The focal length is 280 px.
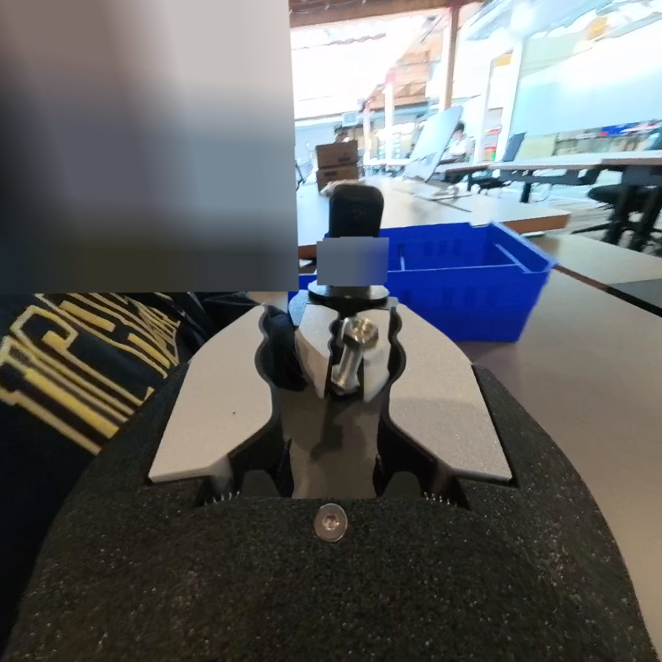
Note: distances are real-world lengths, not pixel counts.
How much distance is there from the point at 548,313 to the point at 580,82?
6.010 meters

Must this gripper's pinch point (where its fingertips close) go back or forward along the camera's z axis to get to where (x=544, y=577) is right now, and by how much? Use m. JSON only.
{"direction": "back", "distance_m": 0.100}

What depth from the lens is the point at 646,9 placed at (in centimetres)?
324.1

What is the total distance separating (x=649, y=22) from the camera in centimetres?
322.6

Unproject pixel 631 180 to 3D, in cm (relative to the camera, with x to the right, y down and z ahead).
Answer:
(167.6, -83.9, 154.9)

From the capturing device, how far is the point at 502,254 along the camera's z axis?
1.296 feet

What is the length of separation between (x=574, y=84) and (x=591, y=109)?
0.551 metres

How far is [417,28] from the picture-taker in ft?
15.461

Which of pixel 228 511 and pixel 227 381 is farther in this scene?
pixel 227 381

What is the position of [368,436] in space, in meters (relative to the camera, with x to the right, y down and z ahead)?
(0.033, 0.095, 0.250)

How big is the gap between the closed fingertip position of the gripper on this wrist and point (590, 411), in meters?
0.265

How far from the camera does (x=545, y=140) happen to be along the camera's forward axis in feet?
14.898

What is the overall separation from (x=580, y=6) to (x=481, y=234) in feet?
20.023

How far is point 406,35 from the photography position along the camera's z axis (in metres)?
4.759

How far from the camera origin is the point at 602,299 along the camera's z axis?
0.401 metres

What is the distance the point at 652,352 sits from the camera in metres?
0.299

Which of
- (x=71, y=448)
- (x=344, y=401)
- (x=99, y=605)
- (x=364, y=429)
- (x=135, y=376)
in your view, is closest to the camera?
(x=99, y=605)

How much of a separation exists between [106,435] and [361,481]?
169 millimetres

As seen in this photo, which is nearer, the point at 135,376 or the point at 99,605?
the point at 99,605

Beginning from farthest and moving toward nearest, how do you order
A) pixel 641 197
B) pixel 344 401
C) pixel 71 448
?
1. pixel 641 197
2. pixel 344 401
3. pixel 71 448

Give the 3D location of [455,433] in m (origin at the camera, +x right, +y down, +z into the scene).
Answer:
(0.030, 0.025, 0.068)

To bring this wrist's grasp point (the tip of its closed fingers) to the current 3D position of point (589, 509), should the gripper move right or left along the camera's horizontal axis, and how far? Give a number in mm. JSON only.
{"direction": "right", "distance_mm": 50}

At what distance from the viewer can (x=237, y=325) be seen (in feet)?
0.357

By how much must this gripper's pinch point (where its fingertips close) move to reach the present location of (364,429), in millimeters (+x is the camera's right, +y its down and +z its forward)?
(31, 102, 115)

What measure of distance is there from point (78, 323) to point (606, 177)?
422.6 centimetres

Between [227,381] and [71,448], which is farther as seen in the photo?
[71,448]

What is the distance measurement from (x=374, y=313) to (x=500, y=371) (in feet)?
0.596
